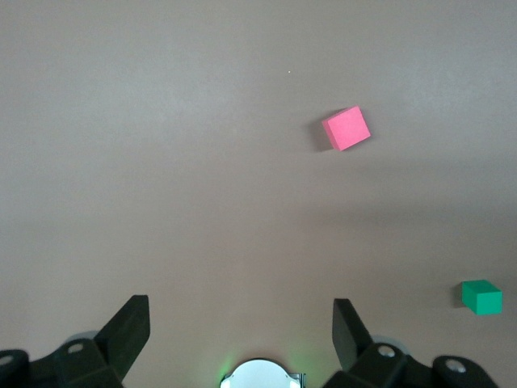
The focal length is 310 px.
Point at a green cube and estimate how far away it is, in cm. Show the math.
Position in the image: (481, 297)
Opposite edges: (482, 280), (482, 314)
Span in pixels = 314 - 280 = 34 px
Real span ≈ 7.2 cm
Distance from the camera = focal length * real span / span in pixels = 310 * 7.2 / 34 = 65.6 cm
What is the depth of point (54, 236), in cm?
68.0
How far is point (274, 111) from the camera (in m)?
0.607
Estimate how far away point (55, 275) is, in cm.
70.1
